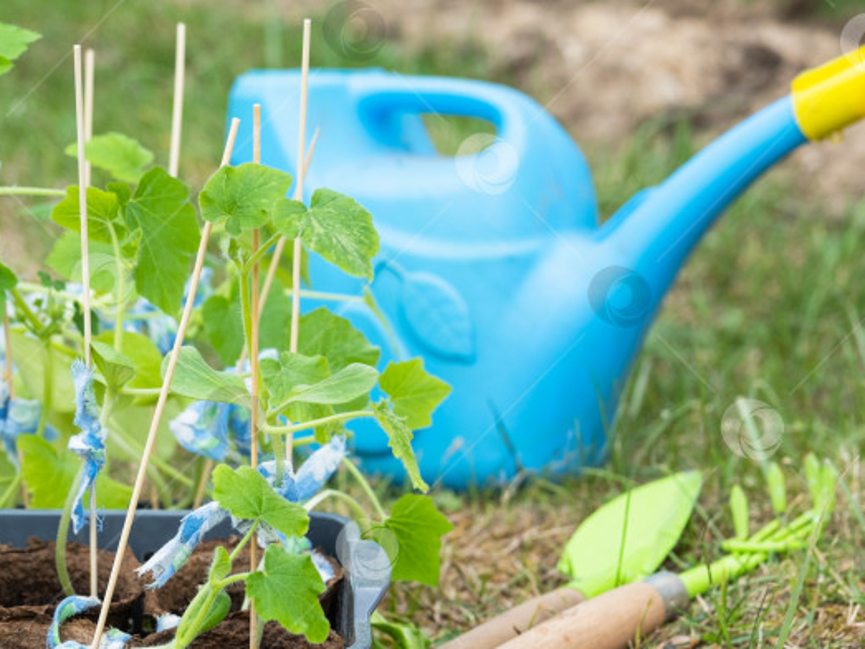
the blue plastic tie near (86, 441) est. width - 16 mm.
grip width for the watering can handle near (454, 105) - 26 mm.
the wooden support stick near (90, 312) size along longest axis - 267 mm.
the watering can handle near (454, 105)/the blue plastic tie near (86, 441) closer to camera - The blue plastic tie.
